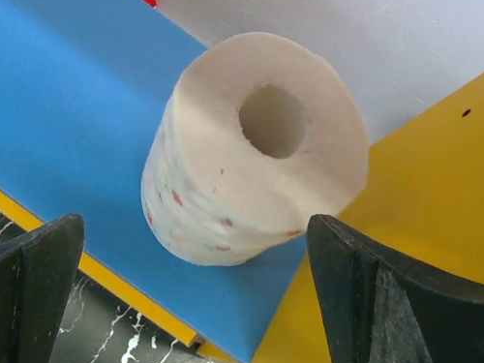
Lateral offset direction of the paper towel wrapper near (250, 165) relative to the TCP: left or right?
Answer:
right
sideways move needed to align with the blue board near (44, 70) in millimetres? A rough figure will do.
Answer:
118 mm to the left
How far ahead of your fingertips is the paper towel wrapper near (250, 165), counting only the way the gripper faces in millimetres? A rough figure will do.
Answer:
about 32 mm
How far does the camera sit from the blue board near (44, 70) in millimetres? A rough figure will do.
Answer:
about 285 mm
